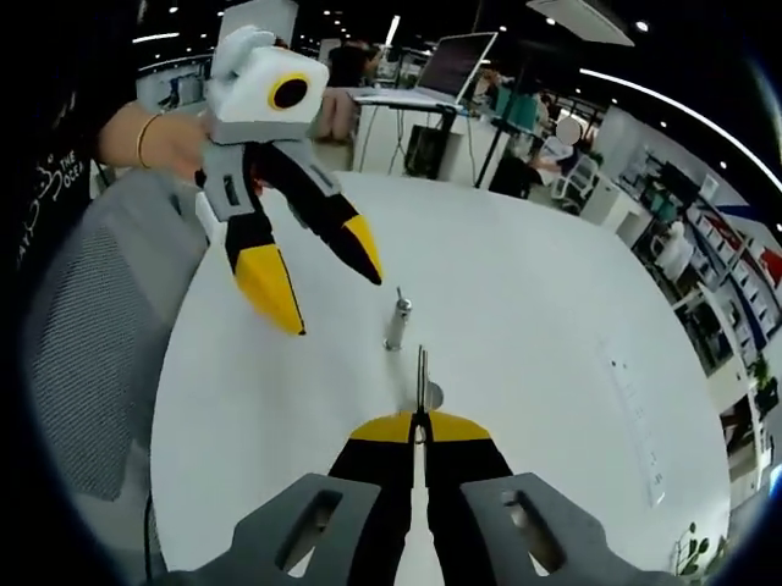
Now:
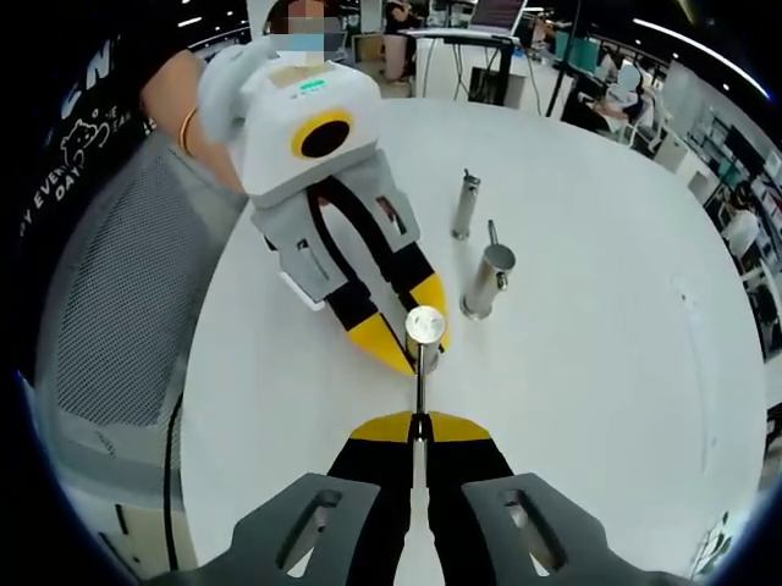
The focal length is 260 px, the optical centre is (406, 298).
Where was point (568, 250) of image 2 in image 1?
[496, 348]
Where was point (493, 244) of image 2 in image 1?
[423, 384]
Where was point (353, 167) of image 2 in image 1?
moved
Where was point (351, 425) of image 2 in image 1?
hidden
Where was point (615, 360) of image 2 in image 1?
[543, 443]
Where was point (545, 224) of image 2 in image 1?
[474, 323]
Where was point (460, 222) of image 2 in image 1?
[392, 339]
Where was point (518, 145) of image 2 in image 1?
[451, 231]
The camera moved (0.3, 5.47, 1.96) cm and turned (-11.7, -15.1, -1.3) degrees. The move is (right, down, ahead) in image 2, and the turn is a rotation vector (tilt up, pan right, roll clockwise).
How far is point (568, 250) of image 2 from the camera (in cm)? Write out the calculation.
Match in image 1: (496, 348)
Lens distortion: too large to triangulate
Depth by eye: about 22.6 cm
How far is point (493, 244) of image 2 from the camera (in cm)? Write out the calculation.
Match in image 1: (423, 384)
Lens distortion: small
With the camera's turn undone = (423, 384) rotated by (11.7, 15.1, 1.3) degrees = (491, 332)
Shift in y = 332 - 244 = 88 px
Pixels from centre = 332 - 298 = 34 px
Depth = (focal length * move down - pixels from centre * move ahead) / shift = (260 * 5.47 - 34 * 1.96) / 88 = (1422.2 - 66.64) / 88 = 1355.56 / 88 = 15.4 cm
